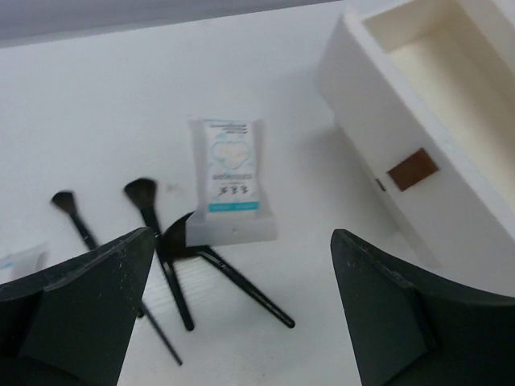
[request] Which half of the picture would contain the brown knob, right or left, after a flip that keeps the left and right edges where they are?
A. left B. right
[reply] B
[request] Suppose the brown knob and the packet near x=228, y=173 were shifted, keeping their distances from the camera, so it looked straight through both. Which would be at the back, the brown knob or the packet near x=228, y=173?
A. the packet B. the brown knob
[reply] A
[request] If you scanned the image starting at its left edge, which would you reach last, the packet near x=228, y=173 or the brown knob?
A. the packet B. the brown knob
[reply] B
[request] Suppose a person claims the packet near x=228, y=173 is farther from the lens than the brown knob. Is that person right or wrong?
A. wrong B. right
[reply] B
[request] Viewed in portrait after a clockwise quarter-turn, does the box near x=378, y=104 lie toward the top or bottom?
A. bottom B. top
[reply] A
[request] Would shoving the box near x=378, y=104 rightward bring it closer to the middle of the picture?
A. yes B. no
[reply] B
